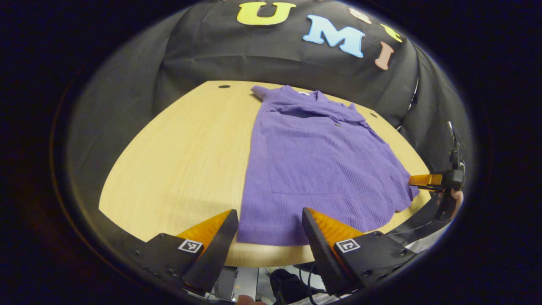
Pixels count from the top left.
<question>Work out how far the light wood desk seen at x=181, y=157 is from the camera's viewpoint.</question>
<answer>about 8.6 inches</answer>
<question>How far is point x=234, y=214 from where the picture was taken?</question>
<answer>about 5.4 inches</answer>
<question>Need depth of point x=226, y=240 from the camera.</question>
<answer>about 3.8 inches</answer>
